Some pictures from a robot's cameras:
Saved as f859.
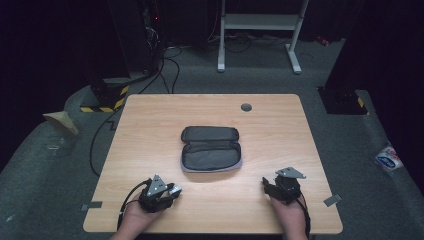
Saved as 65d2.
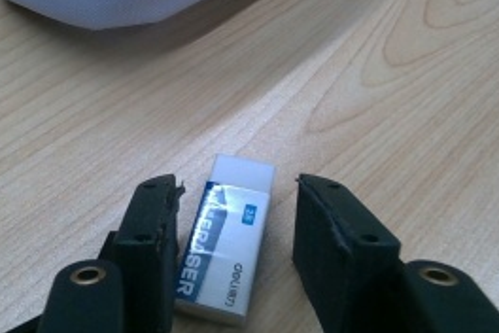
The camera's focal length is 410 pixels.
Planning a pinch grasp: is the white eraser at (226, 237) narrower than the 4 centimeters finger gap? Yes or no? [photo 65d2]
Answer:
yes
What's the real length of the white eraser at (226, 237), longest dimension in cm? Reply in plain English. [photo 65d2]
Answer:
The length of the white eraser at (226, 237) is about 4.5 centimeters.
